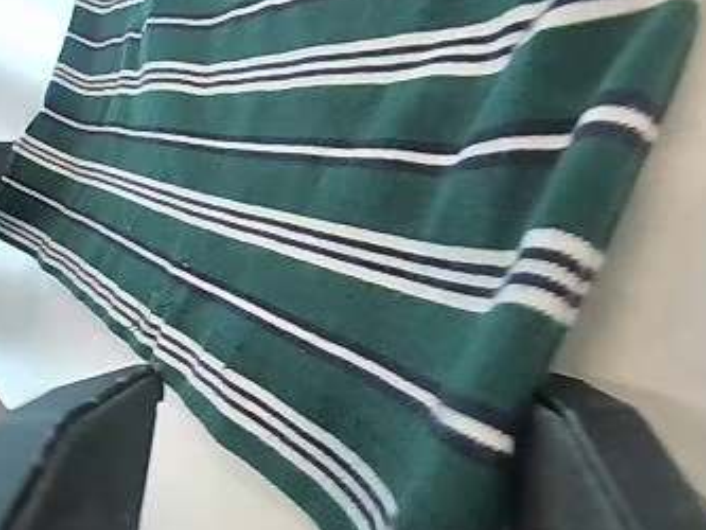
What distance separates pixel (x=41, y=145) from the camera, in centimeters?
32.0cm
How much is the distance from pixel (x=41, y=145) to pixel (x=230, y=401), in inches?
9.4in
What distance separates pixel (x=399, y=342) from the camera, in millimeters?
116mm
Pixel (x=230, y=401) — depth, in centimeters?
13.9cm
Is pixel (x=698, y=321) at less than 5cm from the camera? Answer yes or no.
no
